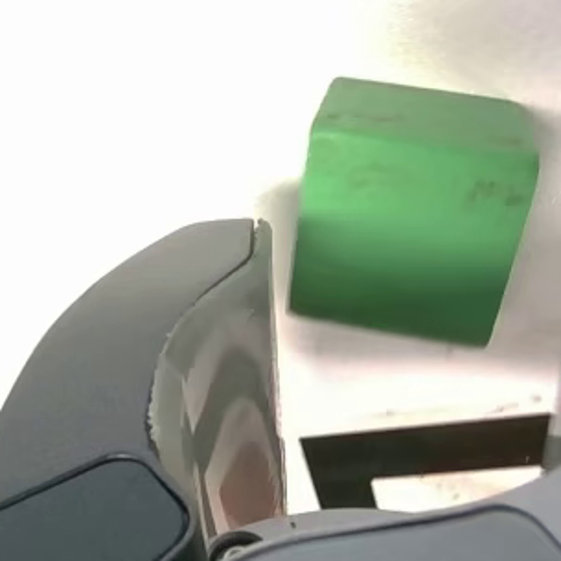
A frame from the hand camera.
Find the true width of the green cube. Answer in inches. 1.6 in
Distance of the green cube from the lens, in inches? 4.9 in
